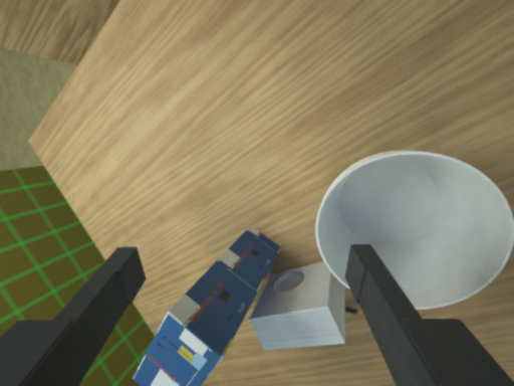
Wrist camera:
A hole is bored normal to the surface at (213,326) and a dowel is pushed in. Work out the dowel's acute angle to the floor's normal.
90 deg
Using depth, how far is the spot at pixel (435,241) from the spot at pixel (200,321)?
186 mm
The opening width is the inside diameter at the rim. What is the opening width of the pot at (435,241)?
101 mm
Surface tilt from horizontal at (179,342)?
0 deg
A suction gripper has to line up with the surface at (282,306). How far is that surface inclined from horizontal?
90 deg
